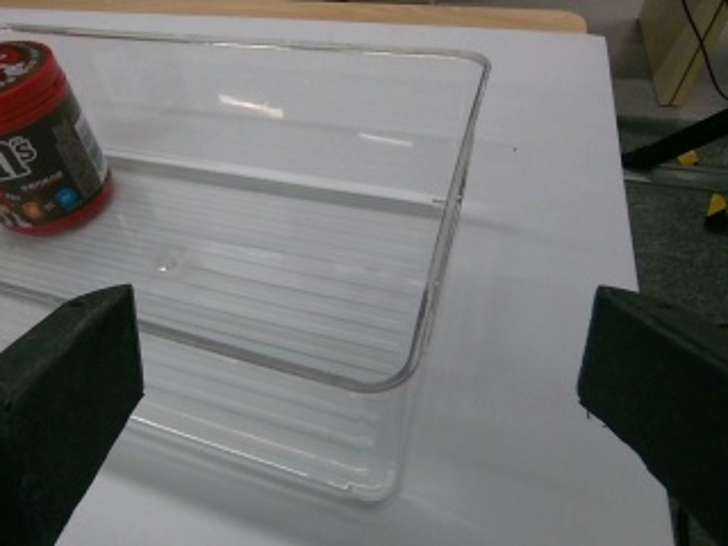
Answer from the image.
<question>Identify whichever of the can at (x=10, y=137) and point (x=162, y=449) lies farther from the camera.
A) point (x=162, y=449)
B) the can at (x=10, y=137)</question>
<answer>B) the can at (x=10, y=137)</answer>
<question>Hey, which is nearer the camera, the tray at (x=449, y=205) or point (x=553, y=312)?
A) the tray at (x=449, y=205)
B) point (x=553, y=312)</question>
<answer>B) point (x=553, y=312)</answer>
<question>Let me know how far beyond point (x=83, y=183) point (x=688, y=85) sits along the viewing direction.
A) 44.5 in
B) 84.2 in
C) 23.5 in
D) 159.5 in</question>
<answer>A) 44.5 in</answer>
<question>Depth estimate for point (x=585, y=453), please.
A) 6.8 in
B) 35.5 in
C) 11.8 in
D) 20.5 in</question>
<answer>A) 6.8 in</answer>
